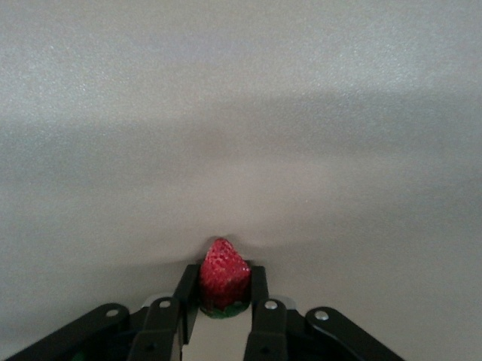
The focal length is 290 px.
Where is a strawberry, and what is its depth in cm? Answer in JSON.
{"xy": [222, 271], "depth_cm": 13.9}
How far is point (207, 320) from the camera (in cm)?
16.6
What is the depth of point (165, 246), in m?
0.154
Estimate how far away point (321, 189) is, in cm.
15.2
